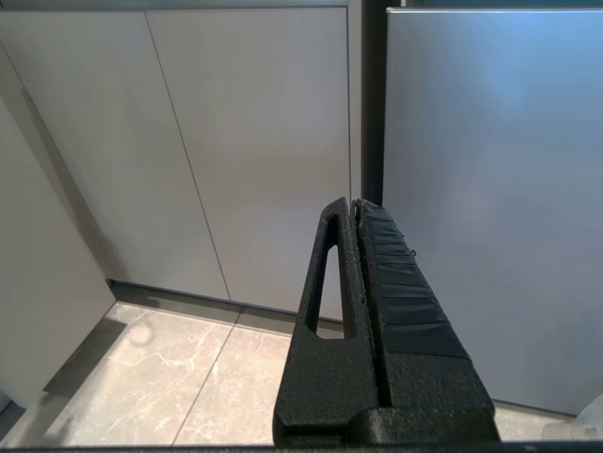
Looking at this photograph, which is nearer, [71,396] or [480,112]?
[480,112]

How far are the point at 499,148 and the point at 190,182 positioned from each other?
55.1 cm

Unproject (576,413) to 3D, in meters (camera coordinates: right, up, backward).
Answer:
(0.545, -0.372, -0.765)

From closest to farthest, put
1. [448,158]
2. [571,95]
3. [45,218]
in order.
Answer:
[571,95], [448,158], [45,218]

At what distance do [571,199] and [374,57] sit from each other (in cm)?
32.2

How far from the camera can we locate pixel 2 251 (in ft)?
2.50

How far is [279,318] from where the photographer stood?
1.03 meters

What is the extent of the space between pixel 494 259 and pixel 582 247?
0.12m

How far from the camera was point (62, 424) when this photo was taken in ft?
2.92

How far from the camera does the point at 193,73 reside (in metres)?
0.64

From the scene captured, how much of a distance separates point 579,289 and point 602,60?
33.6cm

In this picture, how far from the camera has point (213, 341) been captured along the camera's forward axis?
3.353ft

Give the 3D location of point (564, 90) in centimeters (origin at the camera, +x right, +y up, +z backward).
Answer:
(28.9, 15.0, -42.7)

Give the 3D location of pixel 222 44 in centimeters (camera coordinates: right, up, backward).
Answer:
(-11.8, 26.7, -60.0)

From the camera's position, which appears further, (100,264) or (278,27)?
(100,264)

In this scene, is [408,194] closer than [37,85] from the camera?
Yes

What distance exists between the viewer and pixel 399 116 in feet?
1.65

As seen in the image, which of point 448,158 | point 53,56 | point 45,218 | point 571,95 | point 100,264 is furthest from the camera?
point 100,264

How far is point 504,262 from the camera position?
1.930 ft

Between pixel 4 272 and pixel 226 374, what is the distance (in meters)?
0.49

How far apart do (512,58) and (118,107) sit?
0.64m

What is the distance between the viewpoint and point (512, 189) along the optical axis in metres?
0.52

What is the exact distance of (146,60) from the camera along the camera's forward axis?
65.4cm
